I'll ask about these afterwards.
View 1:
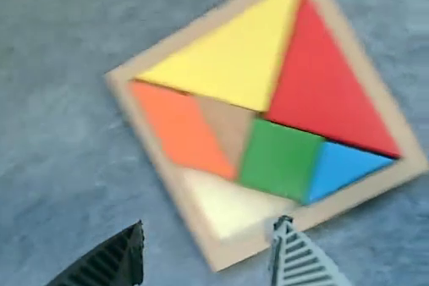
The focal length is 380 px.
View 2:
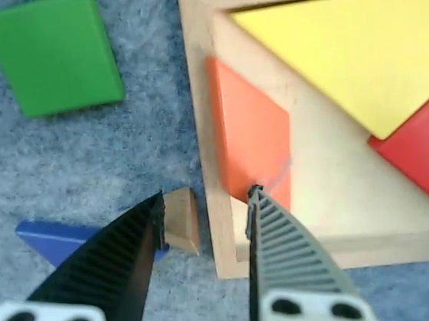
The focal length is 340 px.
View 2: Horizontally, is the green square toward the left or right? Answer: Left.
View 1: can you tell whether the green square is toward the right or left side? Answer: Right.
